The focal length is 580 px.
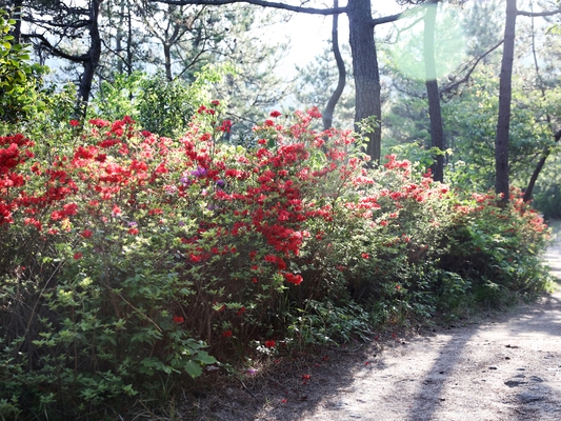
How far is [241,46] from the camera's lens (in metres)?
22.7

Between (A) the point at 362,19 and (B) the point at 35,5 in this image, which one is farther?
(B) the point at 35,5

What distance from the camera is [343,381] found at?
4552 mm

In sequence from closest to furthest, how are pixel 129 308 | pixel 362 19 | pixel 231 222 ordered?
pixel 129 308 → pixel 231 222 → pixel 362 19

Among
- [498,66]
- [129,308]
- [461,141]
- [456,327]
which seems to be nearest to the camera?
[129,308]

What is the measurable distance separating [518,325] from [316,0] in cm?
850

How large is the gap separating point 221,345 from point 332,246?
150 cm

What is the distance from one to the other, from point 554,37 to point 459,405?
2446 cm

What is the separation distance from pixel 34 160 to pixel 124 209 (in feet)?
3.81

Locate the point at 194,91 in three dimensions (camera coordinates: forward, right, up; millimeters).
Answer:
(11050, -1633, 2261)

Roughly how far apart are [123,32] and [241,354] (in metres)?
18.9

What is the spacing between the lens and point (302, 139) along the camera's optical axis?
18.5 ft

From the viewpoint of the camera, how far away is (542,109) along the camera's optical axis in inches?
834

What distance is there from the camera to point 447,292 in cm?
781

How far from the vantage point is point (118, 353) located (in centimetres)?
352

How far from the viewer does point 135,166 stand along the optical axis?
390 cm

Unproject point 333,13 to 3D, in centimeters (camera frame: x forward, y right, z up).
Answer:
(1074, 97, 364)

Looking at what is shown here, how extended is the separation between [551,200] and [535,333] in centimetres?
3507

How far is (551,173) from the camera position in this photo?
142ft

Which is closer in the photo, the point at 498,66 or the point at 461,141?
the point at 461,141

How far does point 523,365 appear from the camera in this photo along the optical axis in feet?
15.8

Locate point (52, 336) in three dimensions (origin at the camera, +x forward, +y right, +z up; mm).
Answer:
(3368, -1316, -724)

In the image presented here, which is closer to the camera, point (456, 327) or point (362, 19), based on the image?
point (456, 327)
